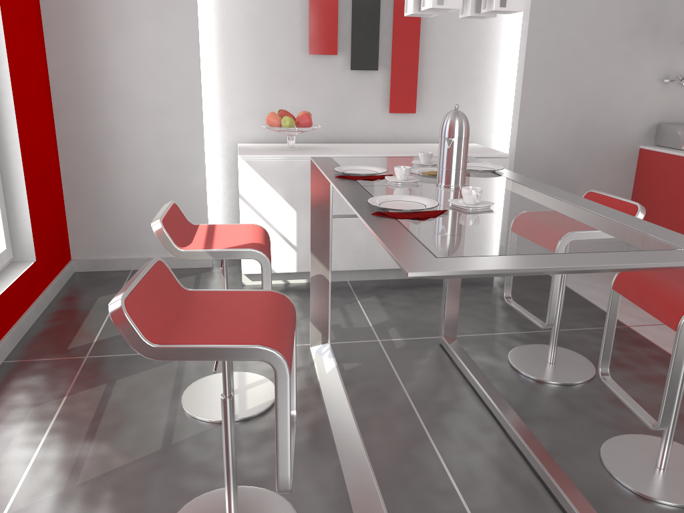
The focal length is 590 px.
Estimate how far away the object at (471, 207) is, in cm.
182.1
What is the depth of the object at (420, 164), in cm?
261.7
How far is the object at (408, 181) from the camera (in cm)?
219.9
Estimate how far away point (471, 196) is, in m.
1.782
